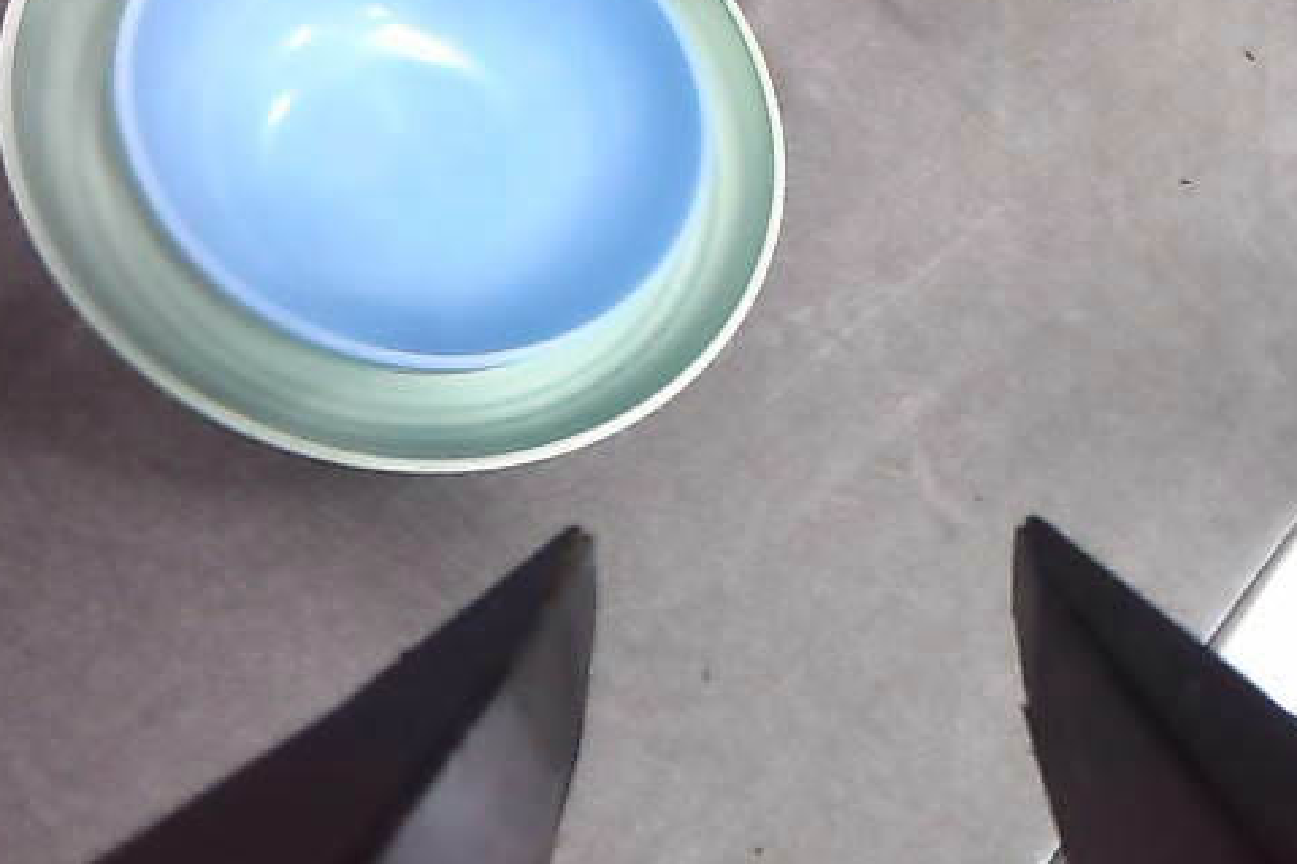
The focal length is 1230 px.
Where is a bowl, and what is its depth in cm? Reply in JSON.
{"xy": [412, 101], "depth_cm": 34.8}
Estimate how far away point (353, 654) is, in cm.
29.6
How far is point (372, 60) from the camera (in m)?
0.346
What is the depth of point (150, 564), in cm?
28.7
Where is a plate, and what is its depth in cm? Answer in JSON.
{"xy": [737, 193], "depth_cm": 36.4}
